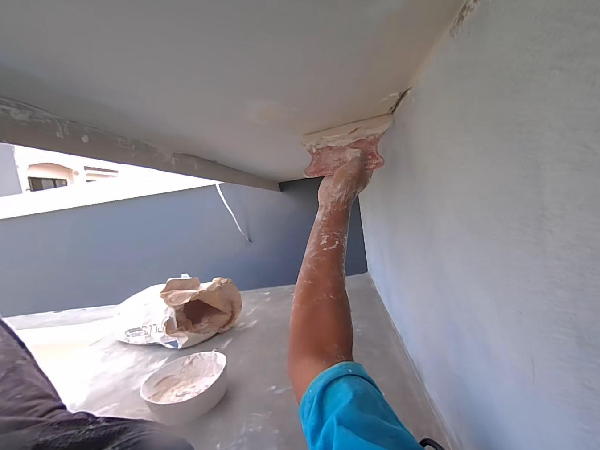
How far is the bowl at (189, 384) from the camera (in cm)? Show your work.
Edges: (144, 401), (226, 357)
True size ~ 22.4 cm
Size in the image = sqrt((226 - 144)**2 + (401 - 357)**2) = 93 px
Focal length ~ 270 px
Distance from the camera = focal length * true size / size in the image = 270 * 22.4 / 93 = 65.0 cm
